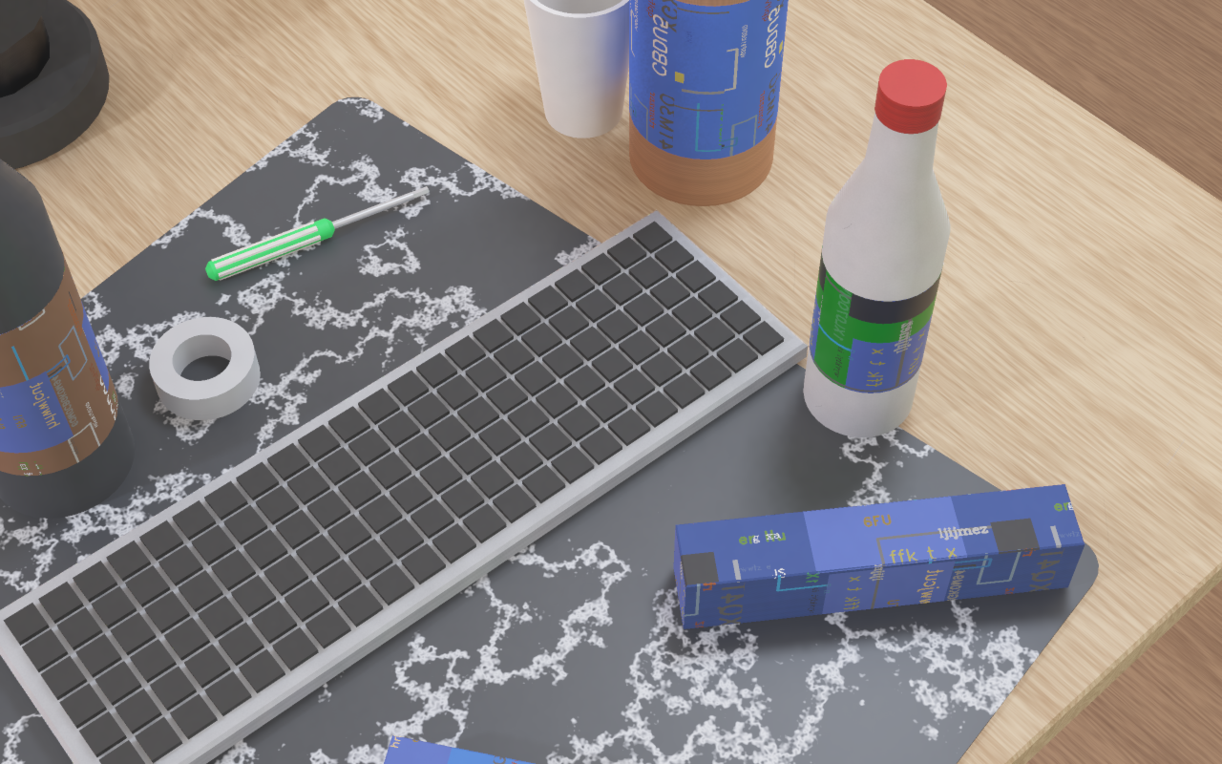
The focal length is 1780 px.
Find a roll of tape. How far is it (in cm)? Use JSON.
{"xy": [212, 391], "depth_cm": 95.5}
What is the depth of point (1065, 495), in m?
0.883
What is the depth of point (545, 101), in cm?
108.6
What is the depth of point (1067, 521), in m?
0.874
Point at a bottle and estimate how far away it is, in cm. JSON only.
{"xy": [881, 264], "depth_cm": 84.5}
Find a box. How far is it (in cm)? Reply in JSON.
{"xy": [875, 556], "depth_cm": 86.3}
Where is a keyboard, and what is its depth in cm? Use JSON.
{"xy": [389, 503], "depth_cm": 91.3}
